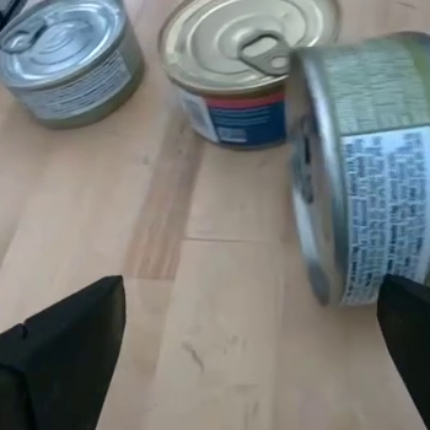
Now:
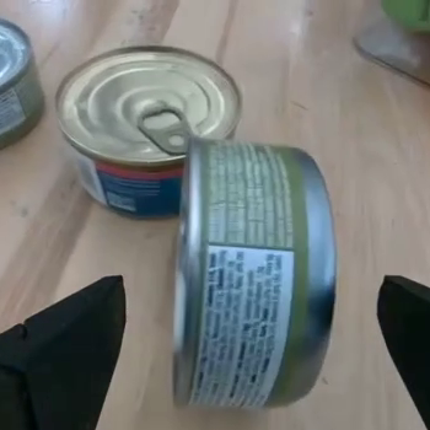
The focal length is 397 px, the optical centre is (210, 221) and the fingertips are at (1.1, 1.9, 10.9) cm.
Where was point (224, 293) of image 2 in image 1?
[366, 179]
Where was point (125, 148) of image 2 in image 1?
[230, 79]
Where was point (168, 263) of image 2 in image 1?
[285, 186]
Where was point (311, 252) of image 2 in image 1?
out of view
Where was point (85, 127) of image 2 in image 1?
[188, 68]
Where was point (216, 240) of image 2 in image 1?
[349, 130]
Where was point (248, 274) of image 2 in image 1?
[388, 157]
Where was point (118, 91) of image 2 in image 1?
[214, 27]
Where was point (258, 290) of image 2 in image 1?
[401, 170]
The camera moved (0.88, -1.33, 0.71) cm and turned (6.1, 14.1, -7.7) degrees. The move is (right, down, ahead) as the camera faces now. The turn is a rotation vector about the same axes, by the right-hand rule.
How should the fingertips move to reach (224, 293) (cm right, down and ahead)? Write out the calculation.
In image 1: (366, 179)
Lens distortion: small
With the camera's turn undone = (366, 179) rotated by (-6.1, -14.1, 7.7) degrees = (262, 236)
Shift in y = 236 − 293 = -57 px
Pixels from centre = 236 − 221 = 15 px
Depth = (focal length × move down − pixels from centre × move ahead) / shift = (397 × (-1.33) − 15 × 0.71) / (-57) = (-528.01 − 10.65) / (-57) = -538.66 / (-57) = 9.5 cm
Right of the camera = (x − centre x) × depth / focal length = (224 − 210) × 9.5 / 397 = 0.3 cm
Down from the camera = (y − centre y) × depth / focal length = (293 − 221) × 9.5 / 397 = 1.7 cm
From the fingertips = (right, down, depth) − fingertips = (0.3, 1.7, 9.5) − (1.1, 1.9, 10.9) = (-0.8, -0.2, -1.4) cm
Would closing now pinch that exact spot? yes
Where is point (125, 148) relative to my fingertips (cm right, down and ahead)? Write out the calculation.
In image 1: (230, 79)
Lens distortion: small
With the camera's turn undone = (230, 79) rotated by (-6.1, -14.1, 7.7) degrees = (148, 121)
Shift in y = 121 − 148 = -27 px
Pixels from centre = 121 − 221 = -100 px
Depth = (focal length × move down − pixels from centre × move ahead) / shift = (397 × (-1.33) − (-100) × 0.71) / (-27) = (-528.01 − (-71)) / (-27) = -457.01 / (-27) = 16.9 cm
Right of the camera = (x − centre x) × depth / focal length = (125 − 210) × 16.9 / 397 = -3.6 cm
Down from the camera = (y − centre y) × depth / focal length = (148 − 221) × 16.9 / 397 = -3.1 cm
From the fingertips = (right, down, depth) − fingertips = (-3.6, -3.1, 16.9) − (1.1, 1.9, 10.9) = (-4.7, -5.0, 6.0) cm
Would closing now pinch that exact spot? no
